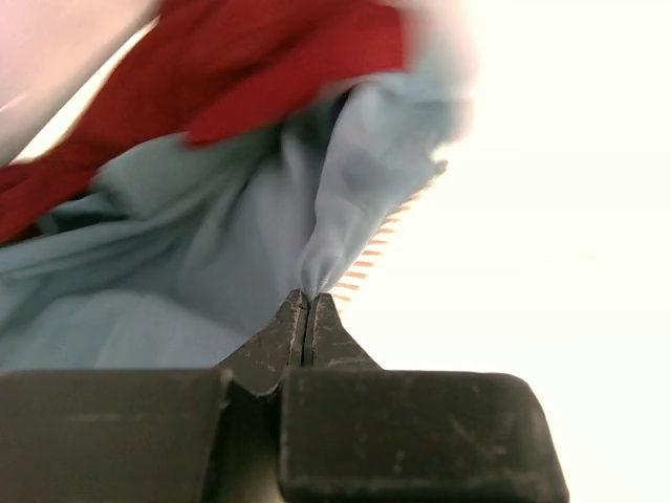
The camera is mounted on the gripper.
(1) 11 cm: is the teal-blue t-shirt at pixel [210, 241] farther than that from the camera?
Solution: yes
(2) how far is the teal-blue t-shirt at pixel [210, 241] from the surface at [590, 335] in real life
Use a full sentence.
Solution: The real-world distance between the surface at [590, 335] and the teal-blue t-shirt at pixel [210, 241] is approximately 41.0 cm.
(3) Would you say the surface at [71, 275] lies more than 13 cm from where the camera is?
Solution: yes
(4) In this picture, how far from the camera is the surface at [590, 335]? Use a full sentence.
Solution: The surface at [590, 335] sits 43.5 cm from the camera.
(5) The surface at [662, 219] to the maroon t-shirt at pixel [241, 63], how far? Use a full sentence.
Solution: distance from the surface at [662, 219] to the maroon t-shirt at pixel [241, 63] is roughly 37.7 cm
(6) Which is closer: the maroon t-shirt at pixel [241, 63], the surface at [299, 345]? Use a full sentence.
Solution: From the camera's viewpoint, the closer of the maroon t-shirt at pixel [241, 63] and the surface at [299, 345] is the surface at [299, 345].
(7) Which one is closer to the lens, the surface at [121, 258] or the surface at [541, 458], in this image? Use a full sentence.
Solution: Comparing how far the surface at [121, 258] and the surface at [541, 458] are from the camera, the nearer is the surface at [541, 458].
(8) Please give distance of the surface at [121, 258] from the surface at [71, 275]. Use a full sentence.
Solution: The estimated distance from the surface at [71, 275] to the surface at [121, 258] is 2.8 cm.
